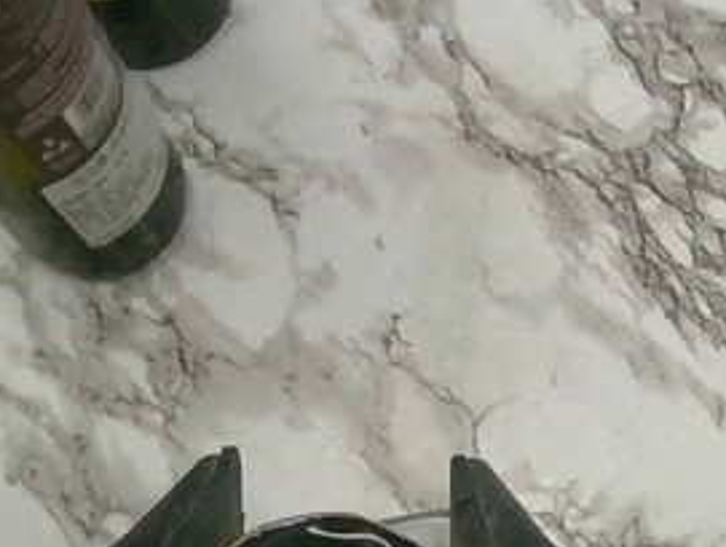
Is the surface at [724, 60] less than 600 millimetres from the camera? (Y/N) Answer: Y
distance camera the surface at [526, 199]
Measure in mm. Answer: About 423 millimetres
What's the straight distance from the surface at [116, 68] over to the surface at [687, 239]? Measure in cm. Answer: About 22.0 centimetres
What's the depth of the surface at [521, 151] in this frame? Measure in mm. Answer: About 432 millimetres
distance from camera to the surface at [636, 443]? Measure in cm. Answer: About 37.3 centimetres
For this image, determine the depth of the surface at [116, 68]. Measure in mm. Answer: About 372 millimetres
